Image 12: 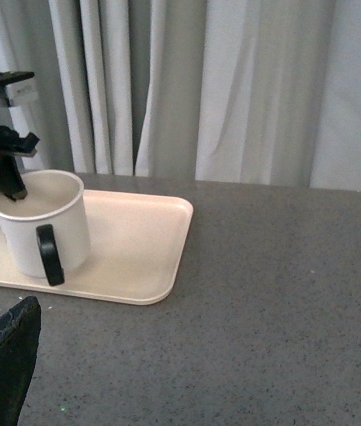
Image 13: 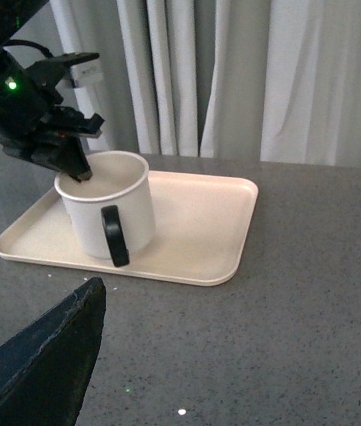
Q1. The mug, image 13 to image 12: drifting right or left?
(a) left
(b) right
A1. (a)

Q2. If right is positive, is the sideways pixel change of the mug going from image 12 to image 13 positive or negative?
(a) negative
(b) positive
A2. (b)

